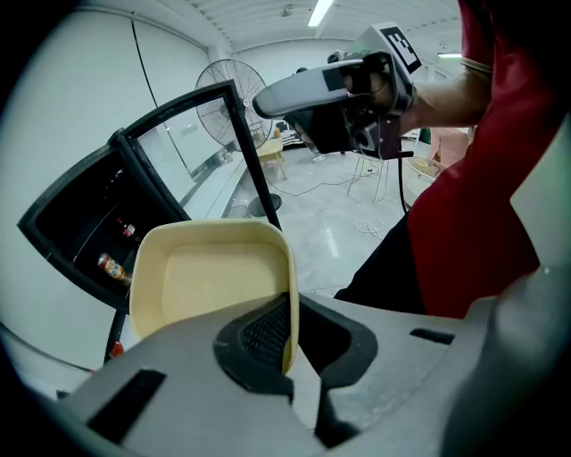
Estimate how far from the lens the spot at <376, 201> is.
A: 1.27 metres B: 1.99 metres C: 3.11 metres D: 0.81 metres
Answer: A: 1.27 metres
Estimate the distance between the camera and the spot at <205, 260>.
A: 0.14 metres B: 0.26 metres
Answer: A: 0.14 metres
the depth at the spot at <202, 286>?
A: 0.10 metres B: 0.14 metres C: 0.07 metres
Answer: B: 0.14 metres
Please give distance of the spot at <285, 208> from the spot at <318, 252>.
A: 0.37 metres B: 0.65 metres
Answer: B: 0.65 metres
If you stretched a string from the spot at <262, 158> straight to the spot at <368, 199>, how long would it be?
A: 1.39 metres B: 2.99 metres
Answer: A: 1.39 metres
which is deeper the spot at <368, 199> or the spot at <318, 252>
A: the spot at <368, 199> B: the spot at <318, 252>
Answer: A: the spot at <368, 199>
